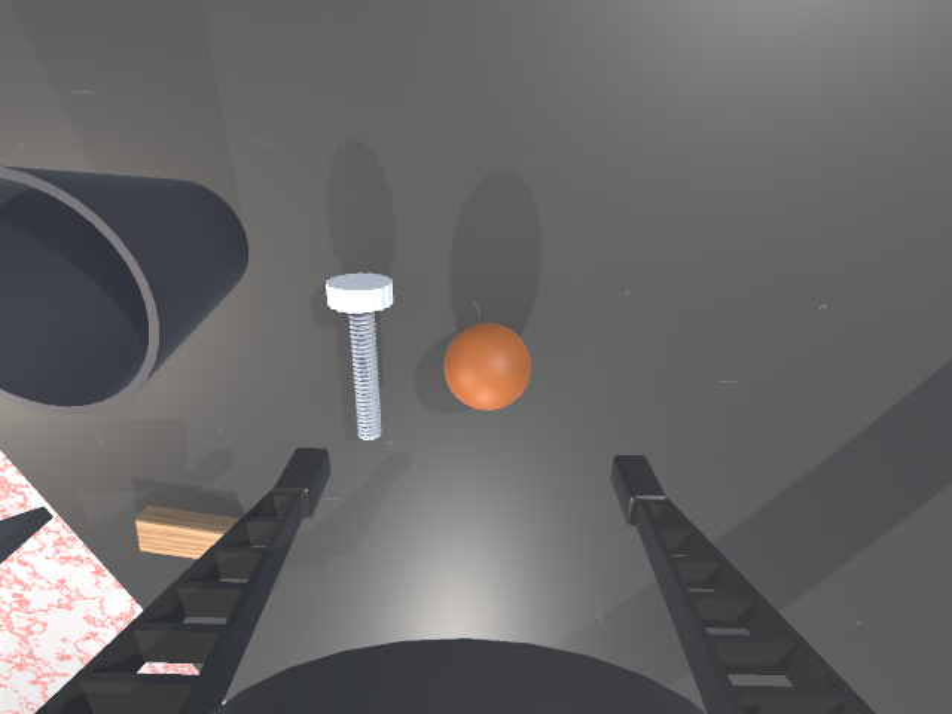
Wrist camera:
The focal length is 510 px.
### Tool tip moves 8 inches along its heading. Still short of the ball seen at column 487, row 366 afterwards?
No

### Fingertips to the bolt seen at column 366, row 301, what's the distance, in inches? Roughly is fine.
4 inches

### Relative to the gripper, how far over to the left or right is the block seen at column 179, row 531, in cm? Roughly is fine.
Left by 17 centimetres

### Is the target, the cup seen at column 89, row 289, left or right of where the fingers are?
Left

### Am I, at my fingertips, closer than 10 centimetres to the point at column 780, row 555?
No

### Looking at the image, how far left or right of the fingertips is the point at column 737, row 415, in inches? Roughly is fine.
Right by 5 inches

